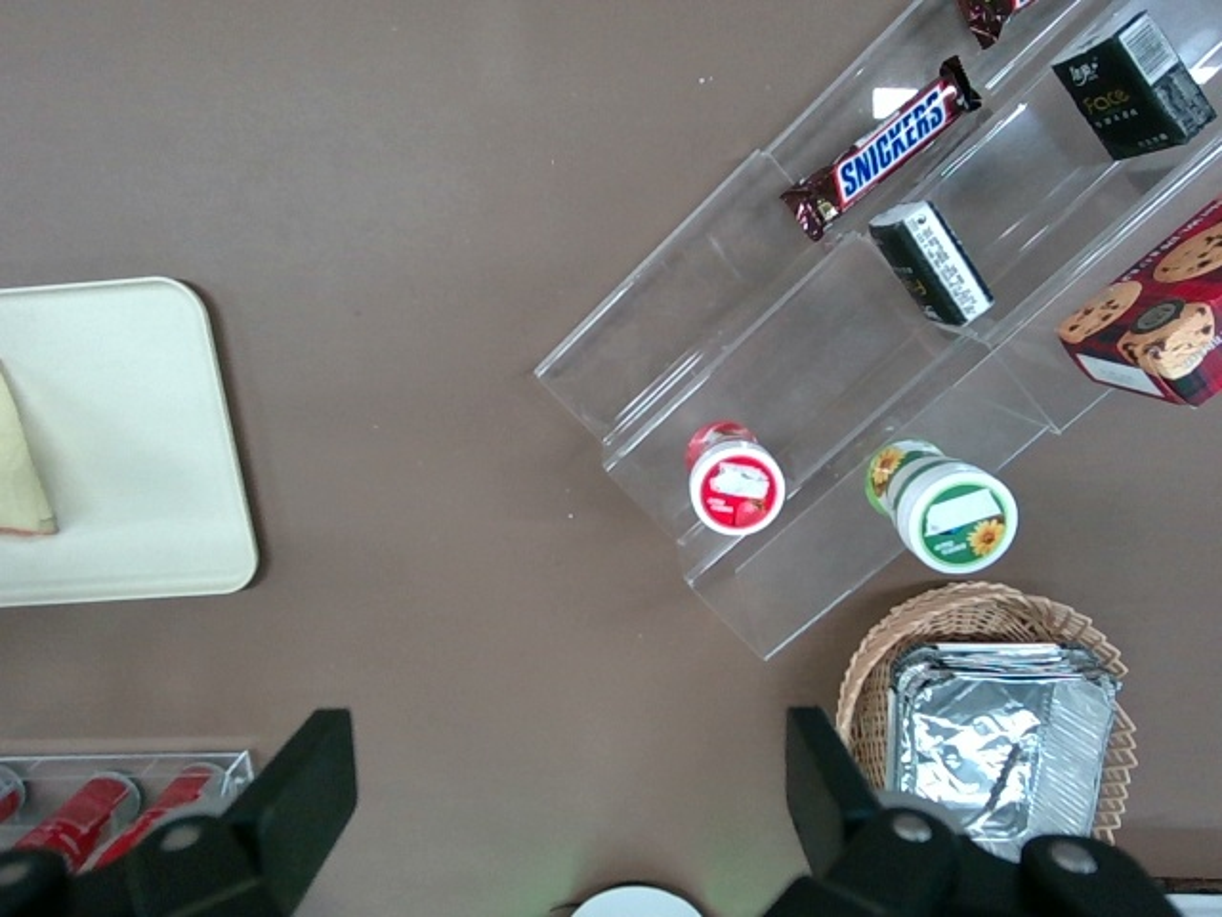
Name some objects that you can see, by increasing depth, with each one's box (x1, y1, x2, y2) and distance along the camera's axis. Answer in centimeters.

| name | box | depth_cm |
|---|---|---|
| white round container | [871, 443, 1018, 575] | 35.4 |
| white round container | [687, 422, 787, 537] | 38.7 |
| small black box | [869, 201, 993, 327] | 41.6 |
| chocolate bar | [781, 57, 981, 241] | 48.9 |
| clear plastic bin | [537, 0, 1222, 657] | 58.0 |
| wicker basket | [836, 583, 1136, 842] | 62.2 |

